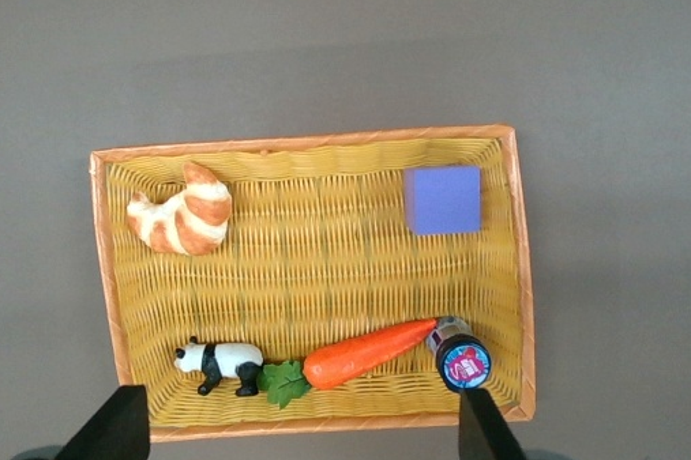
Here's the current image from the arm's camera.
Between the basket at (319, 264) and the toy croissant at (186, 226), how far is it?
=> Approximately 14.1 cm.
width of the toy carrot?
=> Approximately 3.2 cm.
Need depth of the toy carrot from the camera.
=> Approximately 53.1 cm.
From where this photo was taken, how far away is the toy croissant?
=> Approximately 50.2 cm.
